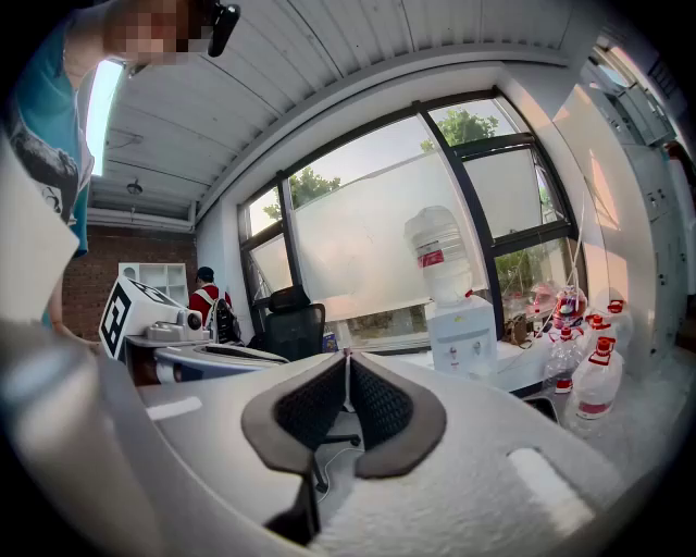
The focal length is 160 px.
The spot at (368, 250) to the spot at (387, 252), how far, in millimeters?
approx 174 millimeters
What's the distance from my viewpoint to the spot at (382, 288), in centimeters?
Approximately 137.8 centimeters.
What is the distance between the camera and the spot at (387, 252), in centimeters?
I'd estimate 133.9 centimeters.
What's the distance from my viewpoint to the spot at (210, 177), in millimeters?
Roughly 1683 millimeters.
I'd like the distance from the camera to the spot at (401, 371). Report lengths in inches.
I'd estimate 2.8 inches.
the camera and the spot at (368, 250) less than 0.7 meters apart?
no
